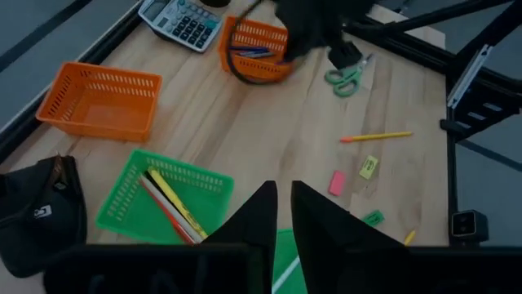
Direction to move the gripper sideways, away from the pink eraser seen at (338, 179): left.
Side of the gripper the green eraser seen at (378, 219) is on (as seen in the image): right
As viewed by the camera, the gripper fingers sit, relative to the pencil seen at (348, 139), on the left.
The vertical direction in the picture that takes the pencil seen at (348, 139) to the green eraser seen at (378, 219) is down.
